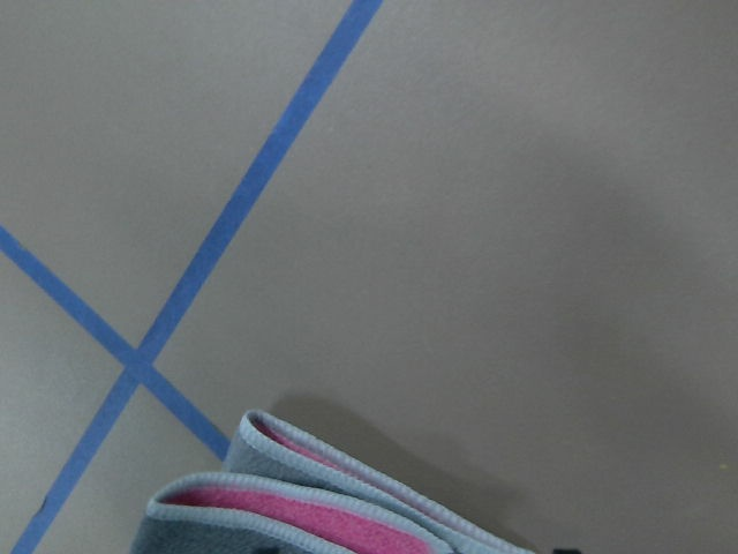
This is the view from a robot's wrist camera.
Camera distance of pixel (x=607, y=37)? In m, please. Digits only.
0.173
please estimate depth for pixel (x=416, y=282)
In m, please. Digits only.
0.195
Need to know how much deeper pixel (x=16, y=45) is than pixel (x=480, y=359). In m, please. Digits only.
0.055
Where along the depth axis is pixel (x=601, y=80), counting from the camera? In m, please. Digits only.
0.174
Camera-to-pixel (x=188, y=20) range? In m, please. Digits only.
0.218
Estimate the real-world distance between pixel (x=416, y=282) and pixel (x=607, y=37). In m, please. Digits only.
0.103
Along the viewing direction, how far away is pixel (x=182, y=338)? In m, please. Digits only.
0.226
